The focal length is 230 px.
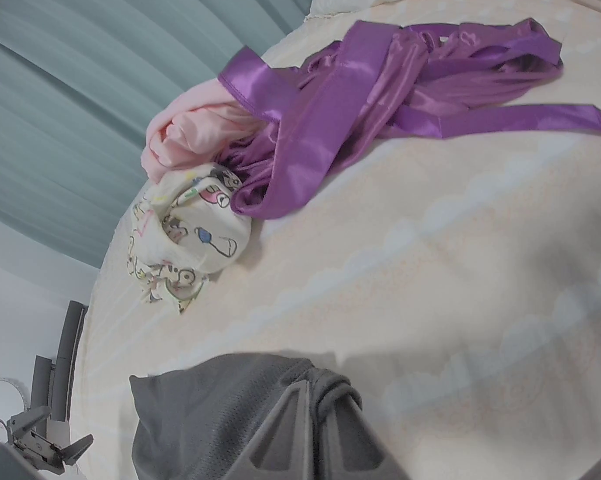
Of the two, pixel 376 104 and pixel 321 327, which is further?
pixel 376 104

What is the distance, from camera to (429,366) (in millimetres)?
84

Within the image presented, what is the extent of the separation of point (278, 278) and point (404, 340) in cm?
10.0

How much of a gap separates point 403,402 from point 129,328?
460mm

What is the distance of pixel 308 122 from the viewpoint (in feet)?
0.539

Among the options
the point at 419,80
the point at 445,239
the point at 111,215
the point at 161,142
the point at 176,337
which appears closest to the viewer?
the point at 445,239

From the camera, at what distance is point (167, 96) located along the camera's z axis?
1.129 metres

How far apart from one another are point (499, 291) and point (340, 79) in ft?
0.581

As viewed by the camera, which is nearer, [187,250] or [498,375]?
[498,375]

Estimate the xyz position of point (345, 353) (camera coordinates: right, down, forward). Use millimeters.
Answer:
(24, 61, 111)

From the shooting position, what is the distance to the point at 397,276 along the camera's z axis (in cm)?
11.5

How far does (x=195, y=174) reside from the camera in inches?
7.70

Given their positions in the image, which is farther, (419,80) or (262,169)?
(262,169)

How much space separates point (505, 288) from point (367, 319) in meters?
0.071

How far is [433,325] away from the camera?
9.2cm

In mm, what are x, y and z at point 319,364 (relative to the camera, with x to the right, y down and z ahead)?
(11, 70, 116)

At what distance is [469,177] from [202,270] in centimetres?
19.3

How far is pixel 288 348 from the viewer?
13.4 cm

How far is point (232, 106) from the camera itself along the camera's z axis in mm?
194

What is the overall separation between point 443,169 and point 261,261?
5.96 inches

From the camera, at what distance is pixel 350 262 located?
13.7 centimetres

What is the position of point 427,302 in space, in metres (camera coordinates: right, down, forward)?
(0.062, 0.030, 0.099)

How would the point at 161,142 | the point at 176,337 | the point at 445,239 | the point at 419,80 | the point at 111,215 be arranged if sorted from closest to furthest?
the point at 445,239
the point at 419,80
the point at 161,142
the point at 176,337
the point at 111,215
